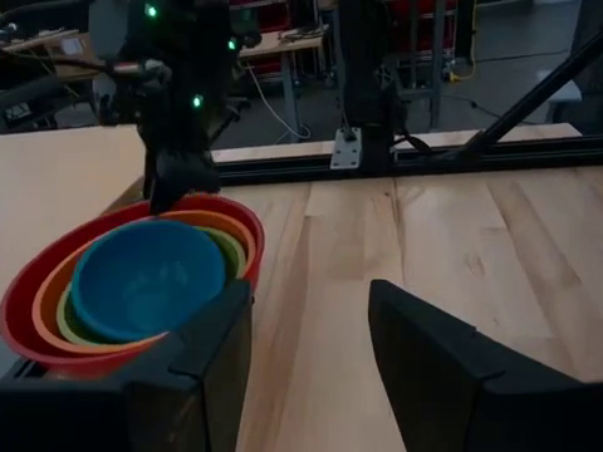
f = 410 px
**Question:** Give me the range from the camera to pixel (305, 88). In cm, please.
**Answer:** 382.5 cm.

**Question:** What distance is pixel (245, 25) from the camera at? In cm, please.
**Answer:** 37.0 cm.

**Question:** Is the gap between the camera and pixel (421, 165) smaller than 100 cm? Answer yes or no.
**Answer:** Yes.

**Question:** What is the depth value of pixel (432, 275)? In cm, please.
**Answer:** 48.6 cm.

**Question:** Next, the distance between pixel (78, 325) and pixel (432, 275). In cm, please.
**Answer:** 38.6 cm.

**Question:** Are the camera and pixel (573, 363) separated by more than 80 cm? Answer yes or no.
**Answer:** No.

